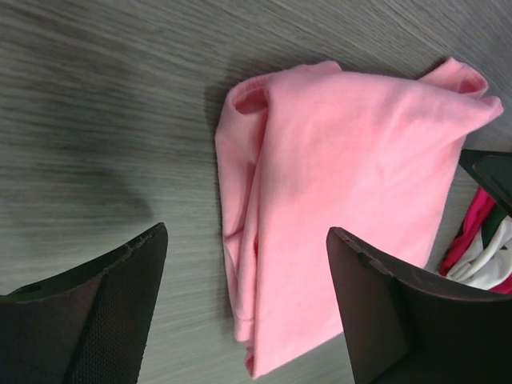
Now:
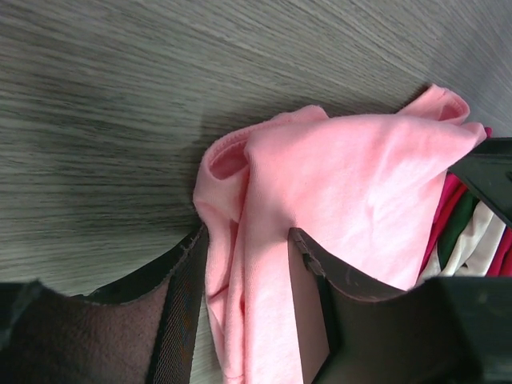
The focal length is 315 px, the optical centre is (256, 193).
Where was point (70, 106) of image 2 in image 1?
[119, 34]
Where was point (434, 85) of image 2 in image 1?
[451, 58]
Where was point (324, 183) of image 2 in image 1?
[336, 131]
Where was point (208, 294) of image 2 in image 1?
[224, 234]
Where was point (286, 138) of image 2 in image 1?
[302, 83]
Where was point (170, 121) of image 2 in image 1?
[200, 59]
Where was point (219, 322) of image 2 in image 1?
[234, 264]
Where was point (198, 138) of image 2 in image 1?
[224, 80]
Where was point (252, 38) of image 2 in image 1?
out of view
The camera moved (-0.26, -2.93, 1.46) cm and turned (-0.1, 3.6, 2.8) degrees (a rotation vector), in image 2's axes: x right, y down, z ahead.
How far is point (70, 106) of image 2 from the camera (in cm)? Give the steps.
Same point in image 1: (119, 34)
Lens distortion: small
With the camera's turn undone = (119, 34) rotated by (0.1, -3.6, -2.8) degrees = (87, 36)
Parallax in y = 36 - 106 = -70 px
Pixels from centre = 36 - 193 = -157 px
Depth = (focal length * move down - pixels from centre * move ahead) / parallax = (315 * (-2.93) - (-157) * 1.46) / (-70) = (-922.95 - (-229.22)) / (-70) = -693.73 / (-70) = 9.9 cm
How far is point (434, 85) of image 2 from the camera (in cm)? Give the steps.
Same point in image 1: (451, 58)
Lens distortion: small
With the camera's turn undone = (451, 58) rotated by (0.1, -3.6, -2.8) degrees = (418, 54)
Parallax in y = 54 - 85 = -31 px
Pixels from centre = 54 - 193 = -139 px
Depth = (focal length * move down - pixels from centre * move ahead) / parallax = (315 * (-2.93) - (-139) * 1.46) / (-31) = (-922.95 - (-202.94)) / (-31) = -720.01 / (-31) = 23.2 cm
